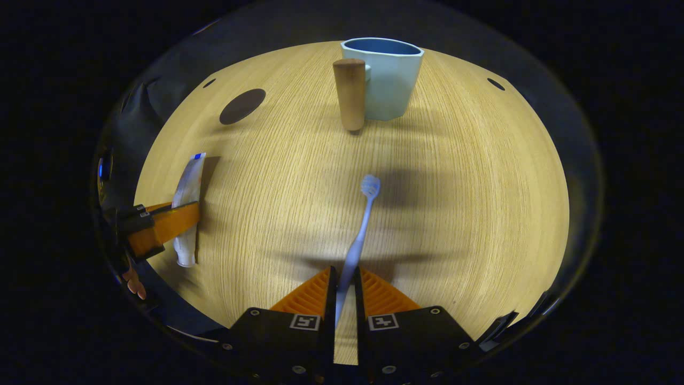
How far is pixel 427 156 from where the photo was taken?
0.551 feet

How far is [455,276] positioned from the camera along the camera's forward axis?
0.433ft

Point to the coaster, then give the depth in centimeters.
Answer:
(242, 106), 22.6 centimeters

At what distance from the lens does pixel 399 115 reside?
0.578ft

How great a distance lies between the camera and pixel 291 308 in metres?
0.08

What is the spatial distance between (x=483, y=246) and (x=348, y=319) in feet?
0.55

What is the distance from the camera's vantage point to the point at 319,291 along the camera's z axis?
0.10 meters

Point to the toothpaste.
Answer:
[189,187]

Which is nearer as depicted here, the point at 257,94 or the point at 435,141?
the point at 435,141

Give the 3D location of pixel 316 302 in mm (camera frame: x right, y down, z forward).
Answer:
(-16, 73, 86)

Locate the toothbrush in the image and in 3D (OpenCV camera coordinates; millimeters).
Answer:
[357, 240], at (13, 44, 148)

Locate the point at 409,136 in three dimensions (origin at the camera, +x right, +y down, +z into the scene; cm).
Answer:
(7.6, -8.0, 17.6)

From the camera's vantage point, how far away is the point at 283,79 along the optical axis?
0.23 meters

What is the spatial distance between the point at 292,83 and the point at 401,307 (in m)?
0.35

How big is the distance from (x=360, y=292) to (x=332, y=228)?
0.08 meters

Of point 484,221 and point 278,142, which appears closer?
point 484,221

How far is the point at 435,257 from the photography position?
0.461 ft

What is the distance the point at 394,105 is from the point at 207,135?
0.32 meters

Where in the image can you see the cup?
[390, 85]

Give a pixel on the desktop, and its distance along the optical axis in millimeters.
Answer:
(480,214), 145 millimeters

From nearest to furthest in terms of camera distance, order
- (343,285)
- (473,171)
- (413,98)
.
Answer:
(343,285) < (473,171) < (413,98)

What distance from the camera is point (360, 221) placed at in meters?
0.16
